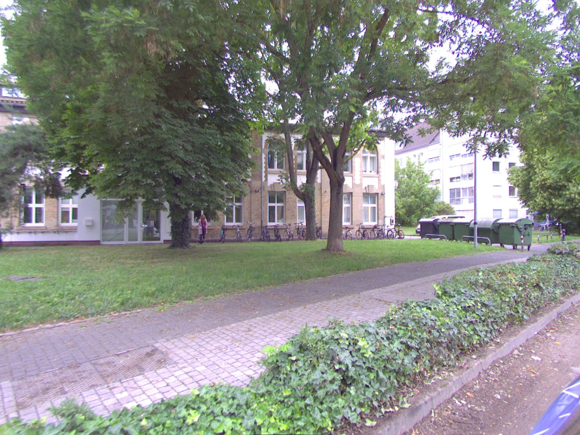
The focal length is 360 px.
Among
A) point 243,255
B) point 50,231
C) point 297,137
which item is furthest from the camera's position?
point 50,231

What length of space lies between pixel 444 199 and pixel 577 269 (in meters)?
45.2

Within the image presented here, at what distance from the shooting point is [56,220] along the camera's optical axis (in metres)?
21.2

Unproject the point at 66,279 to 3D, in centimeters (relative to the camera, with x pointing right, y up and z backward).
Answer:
(-470, -126, -751)

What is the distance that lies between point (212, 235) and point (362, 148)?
12235 mm

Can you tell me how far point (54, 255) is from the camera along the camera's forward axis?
42.8 ft

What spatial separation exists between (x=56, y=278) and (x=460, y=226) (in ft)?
62.8

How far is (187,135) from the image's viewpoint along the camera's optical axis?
38.5 ft

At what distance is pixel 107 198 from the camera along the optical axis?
31.9 feet

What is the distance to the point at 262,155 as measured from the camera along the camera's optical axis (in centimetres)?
2425

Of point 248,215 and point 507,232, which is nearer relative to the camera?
point 507,232

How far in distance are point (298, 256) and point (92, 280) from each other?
236 inches

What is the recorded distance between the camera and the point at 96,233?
19781 mm

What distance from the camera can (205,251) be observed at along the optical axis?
14.2 m

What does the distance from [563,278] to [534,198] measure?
31835 mm

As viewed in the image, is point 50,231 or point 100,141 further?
point 50,231

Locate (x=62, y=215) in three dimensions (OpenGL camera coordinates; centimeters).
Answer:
(-1385, 14, -2170)

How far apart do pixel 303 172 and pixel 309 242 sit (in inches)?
331

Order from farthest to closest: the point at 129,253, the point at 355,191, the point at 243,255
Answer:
the point at 355,191, the point at 129,253, the point at 243,255

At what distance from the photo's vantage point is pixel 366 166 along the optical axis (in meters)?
27.0

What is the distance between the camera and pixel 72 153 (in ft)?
46.3

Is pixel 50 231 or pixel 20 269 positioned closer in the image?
pixel 20 269

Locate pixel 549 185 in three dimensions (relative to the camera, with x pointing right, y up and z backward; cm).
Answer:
(2208, 261, -3096)
